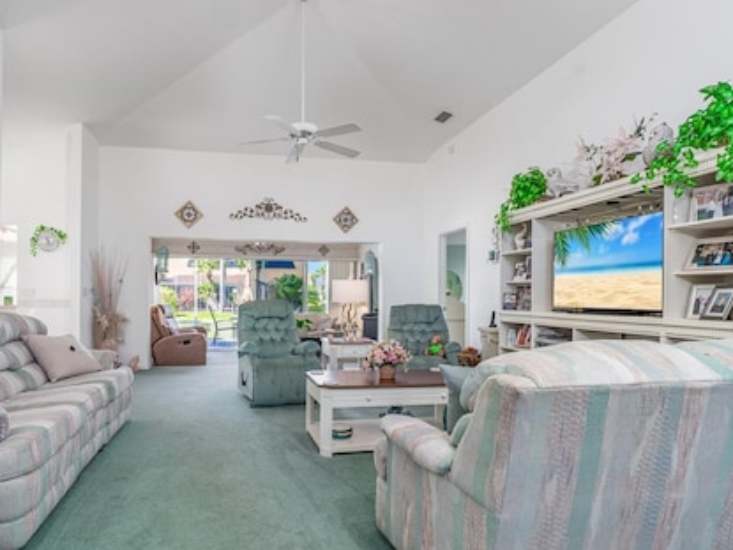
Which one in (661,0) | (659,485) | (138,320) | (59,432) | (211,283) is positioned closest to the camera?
(659,485)

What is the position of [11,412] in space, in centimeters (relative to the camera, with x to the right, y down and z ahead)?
(-193, 75, 261)

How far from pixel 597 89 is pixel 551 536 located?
4.40 meters

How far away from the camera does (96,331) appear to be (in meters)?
6.82

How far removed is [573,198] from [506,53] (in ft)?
6.38

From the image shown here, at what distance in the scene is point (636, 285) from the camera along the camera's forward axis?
3997mm

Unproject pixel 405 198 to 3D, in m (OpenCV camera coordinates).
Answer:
(0.60, -1.23, 8.68)

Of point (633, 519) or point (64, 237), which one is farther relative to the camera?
point (64, 237)

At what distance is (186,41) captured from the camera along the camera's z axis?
5516 mm

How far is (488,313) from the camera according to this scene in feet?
21.3

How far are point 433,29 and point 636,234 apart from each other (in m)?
2.87

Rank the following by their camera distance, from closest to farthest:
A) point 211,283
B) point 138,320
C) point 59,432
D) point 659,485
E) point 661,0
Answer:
point 659,485
point 59,432
point 661,0
point 138,320
point 211,283

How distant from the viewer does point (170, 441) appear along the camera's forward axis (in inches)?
147

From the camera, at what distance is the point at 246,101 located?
6812 millimetres

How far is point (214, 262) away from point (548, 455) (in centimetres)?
1090

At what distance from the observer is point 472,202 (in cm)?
709

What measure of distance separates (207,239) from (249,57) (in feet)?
9.43

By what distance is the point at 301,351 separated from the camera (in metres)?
5.26

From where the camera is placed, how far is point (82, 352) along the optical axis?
157 inches

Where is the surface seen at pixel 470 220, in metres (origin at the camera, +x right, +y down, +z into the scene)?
(1.34, -0.71, 7.11)

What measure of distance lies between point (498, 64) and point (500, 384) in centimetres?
506

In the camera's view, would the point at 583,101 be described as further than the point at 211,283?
No

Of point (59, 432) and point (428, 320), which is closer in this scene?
point (59, 432)
